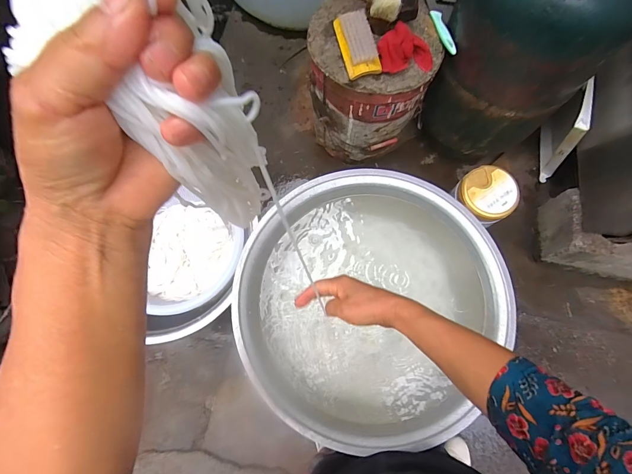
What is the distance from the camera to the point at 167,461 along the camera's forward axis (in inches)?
38.75

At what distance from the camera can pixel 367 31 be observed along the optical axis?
598 mm

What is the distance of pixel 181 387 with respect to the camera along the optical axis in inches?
42.05

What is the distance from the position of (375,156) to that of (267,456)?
94.1 cm

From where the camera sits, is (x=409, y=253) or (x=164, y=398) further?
(x=164, y=398)

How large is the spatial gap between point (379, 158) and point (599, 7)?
509 mm

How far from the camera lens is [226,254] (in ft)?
2.699

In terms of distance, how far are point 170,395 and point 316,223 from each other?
29.63 inches

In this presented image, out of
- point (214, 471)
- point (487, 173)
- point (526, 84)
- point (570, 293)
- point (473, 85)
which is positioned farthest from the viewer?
point (214, 471)

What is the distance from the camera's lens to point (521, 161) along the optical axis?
0.871 metres

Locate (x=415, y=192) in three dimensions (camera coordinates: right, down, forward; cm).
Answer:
(22.2, -9.9, 74.9)

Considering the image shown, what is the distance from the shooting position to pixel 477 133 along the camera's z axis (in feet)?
2.395

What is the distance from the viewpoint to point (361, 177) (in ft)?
2.501

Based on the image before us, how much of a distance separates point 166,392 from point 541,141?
128.9 cm

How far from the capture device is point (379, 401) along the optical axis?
0.676 metres

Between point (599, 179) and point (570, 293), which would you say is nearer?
point (599, 179)

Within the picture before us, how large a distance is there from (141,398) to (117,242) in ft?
0.345

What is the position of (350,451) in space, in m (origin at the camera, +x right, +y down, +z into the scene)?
(0.061, 0.386, 0.607)

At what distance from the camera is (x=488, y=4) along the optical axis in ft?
1.742

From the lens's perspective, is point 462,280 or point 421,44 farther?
point 462,280

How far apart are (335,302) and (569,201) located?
62.8cm

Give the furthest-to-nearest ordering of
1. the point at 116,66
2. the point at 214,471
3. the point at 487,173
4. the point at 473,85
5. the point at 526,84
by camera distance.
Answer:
the point at 214,471
the point at 487,173
the point at 473,85
the point at 526,84
the point at 116,66

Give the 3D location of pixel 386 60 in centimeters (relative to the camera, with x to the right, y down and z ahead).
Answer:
(12.6, -31.6, 60.2)
